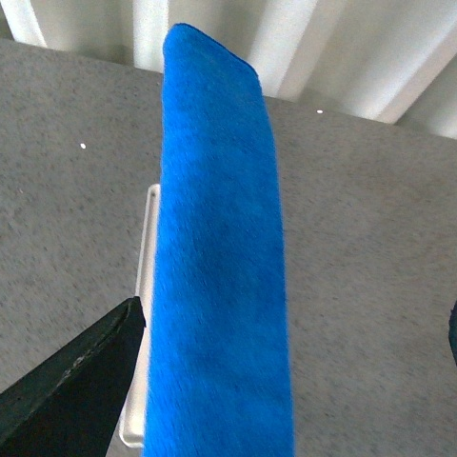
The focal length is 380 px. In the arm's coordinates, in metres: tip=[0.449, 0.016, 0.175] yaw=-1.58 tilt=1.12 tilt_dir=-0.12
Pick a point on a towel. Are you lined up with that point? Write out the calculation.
Towel: pixel (219, 400)
Going straight down, the gripper lands at: (219, 395)
Gap right in the picture: about 0.000 m
Gap up in the picture: about -0.002 m
Picture right, in the arm's axes = (cos(yaw), sin(yaw)) = (cos(-1.58), sin(-1.58)) = (-0.009, -1.000)
Picture up, in the arm's axes = (-sin(yaw), cos(yaw)) = (1.000, -0.009)
Move = gap right * picture right + gap up * picture up = 0.000 * (-0.009, -1.000) + (-0.002) * (1.000, -0.009) = (-0.002, 0.000) m
New position = tip + move = (0.449, 0.016) + (-0.002, 0.000) = (0.447, 0.016) m
Distance to move = sqrt((-0.002)^2 + 0.000^2) = 0.002 m
Lined up (within 0.02 m)? 0.002 < 0.02, so yes
